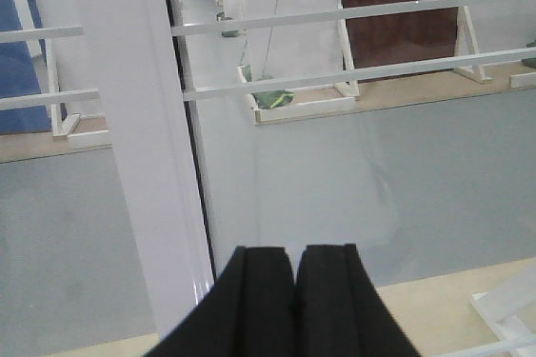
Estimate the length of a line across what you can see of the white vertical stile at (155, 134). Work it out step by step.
Actual size ≈ 7.6 cm
Opposite edges: (112, 144), (187, 127)
Size in the image = √((187 - 112)² + (144 - 127)²) = 77 px
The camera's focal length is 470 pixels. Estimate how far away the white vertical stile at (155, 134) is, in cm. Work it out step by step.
Depth = focal length × actual size / size in the image = 470 × 7.6 / 77 = 46.4 cm
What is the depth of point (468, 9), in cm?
50.6
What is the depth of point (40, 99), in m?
0.47
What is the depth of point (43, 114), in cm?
47.4
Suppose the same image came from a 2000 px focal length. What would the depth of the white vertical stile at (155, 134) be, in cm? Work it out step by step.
Depth = focal length × actual size / size in the image = 2000 × 7.6 / 77 = 197.4 cm
